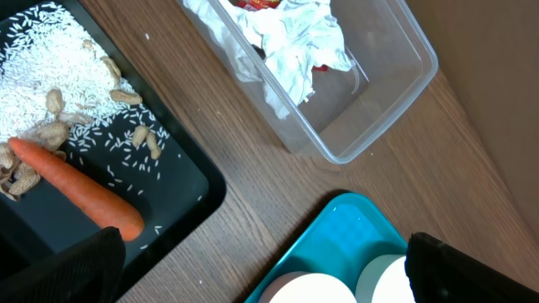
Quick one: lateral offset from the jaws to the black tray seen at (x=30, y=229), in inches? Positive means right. -8.4
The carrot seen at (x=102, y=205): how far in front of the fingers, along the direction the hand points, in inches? 5.5
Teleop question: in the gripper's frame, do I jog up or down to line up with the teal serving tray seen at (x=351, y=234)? down
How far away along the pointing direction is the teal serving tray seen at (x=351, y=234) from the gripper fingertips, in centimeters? 22.3
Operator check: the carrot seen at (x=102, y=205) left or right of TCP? left
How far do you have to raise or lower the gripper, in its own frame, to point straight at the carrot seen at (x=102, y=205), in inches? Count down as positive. 3.8
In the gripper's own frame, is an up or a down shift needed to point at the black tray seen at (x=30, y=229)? down
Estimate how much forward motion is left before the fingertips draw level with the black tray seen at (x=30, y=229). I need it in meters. 0.131
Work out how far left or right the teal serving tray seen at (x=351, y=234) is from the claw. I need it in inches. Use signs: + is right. 4.4
